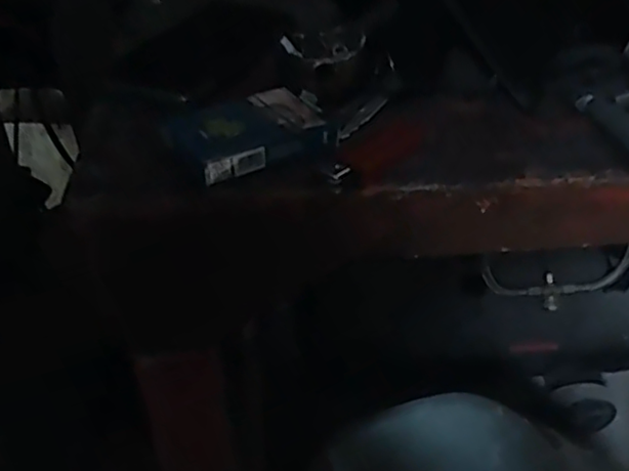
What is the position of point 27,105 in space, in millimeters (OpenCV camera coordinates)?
(-369, -165, 930)

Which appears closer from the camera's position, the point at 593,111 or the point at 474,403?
the point at 593,111

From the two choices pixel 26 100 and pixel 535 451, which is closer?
pixel 535 451

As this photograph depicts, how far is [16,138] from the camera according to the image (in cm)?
98.3

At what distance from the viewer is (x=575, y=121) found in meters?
0.414

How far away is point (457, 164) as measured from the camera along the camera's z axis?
385 mm

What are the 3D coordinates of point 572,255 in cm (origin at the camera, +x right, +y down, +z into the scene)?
(32.9, 2.5, 85.3)

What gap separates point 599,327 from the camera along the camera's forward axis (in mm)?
880

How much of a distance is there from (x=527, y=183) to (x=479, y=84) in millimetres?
96

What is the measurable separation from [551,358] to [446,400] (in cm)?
29.9

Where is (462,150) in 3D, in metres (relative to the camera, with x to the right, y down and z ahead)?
(0.087, -0.050, 0.400)

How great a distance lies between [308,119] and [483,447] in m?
0.400

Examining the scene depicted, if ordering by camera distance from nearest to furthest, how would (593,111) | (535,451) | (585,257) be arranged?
(593,111) → (535,451) → (585,257)

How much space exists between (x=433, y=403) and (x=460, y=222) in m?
0.335

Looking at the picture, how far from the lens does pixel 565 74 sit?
0.448 metres

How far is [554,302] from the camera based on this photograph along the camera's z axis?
0.852 m

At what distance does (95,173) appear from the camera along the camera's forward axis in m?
0.374

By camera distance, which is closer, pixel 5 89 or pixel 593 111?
pixel 593 111

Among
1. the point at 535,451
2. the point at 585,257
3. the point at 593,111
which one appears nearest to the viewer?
the point at 593,111

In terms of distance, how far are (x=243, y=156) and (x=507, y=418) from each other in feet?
1.355

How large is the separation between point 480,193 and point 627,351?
65.6 centimetres

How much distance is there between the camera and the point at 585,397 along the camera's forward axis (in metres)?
0.909

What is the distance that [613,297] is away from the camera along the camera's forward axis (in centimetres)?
86.8
